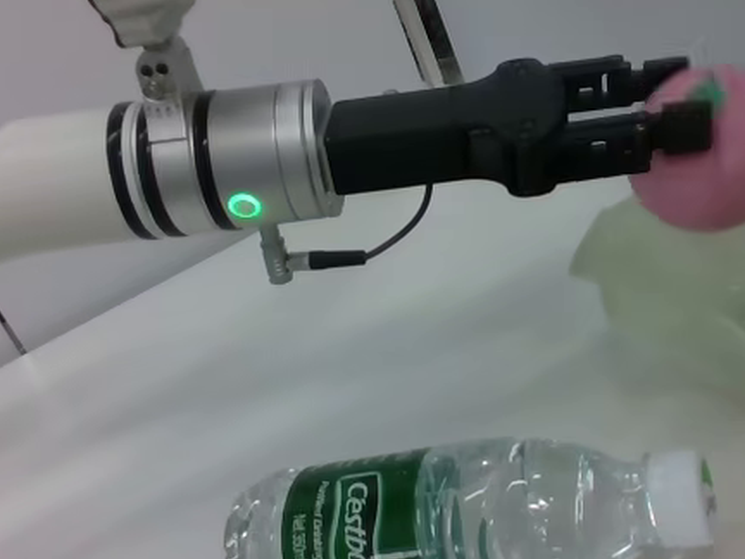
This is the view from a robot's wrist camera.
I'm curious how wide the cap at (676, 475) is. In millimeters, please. 21
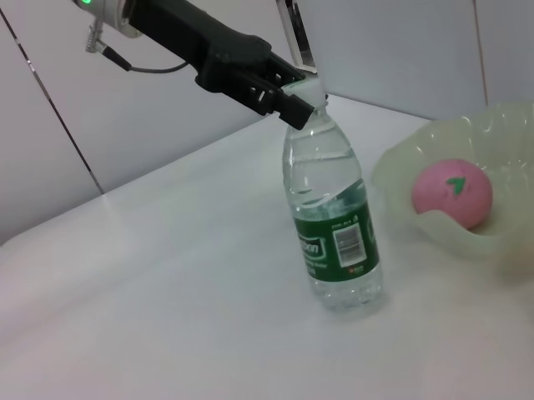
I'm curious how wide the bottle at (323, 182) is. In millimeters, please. 58
